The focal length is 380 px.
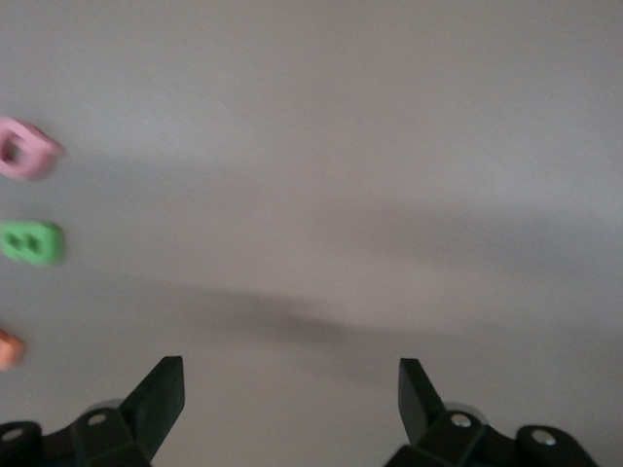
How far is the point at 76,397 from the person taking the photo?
24.6 centimetres

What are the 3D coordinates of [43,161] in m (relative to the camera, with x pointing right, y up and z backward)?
(-0.161, 0.046, -0.222)

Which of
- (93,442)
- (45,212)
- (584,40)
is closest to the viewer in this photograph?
(93,442)

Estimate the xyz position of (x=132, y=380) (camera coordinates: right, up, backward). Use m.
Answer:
(-0.118, -0.093, -0.242)

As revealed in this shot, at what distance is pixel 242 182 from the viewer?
8.62 inches

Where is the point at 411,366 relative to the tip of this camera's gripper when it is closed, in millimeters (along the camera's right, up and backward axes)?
(46, 14, 24)

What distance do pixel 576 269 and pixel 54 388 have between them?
335mm

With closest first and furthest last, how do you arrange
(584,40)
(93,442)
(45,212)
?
(93,442) < (584,40) < (45,212)

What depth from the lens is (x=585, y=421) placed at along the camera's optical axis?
0.232 metres

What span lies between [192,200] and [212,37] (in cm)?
9.2

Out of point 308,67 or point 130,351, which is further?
point 130,351

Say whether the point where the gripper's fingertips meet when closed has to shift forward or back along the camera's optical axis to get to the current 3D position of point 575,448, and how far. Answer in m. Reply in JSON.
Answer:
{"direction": "back", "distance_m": 0.071}

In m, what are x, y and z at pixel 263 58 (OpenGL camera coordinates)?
(-0.028, 0.099, -0.208)

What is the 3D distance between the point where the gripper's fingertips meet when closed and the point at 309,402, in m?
0.086

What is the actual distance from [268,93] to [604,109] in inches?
7.26

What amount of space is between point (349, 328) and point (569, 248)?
0.136m

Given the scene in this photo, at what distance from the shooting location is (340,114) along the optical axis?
0.211 m

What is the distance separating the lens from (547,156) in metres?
0.209

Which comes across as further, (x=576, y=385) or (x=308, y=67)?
(x=576, y=385)

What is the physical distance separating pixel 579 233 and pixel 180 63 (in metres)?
0.246

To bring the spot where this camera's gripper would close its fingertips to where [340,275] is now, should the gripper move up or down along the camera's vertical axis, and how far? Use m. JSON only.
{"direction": "up", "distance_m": 0.040}

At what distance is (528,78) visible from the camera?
0.203m

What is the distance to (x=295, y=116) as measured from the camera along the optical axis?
8.34 inches

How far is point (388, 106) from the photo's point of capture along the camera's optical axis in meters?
0.209

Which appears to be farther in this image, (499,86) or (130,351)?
(130,351)

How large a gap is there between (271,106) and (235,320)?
0.423 ft

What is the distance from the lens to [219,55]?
0.684 ft
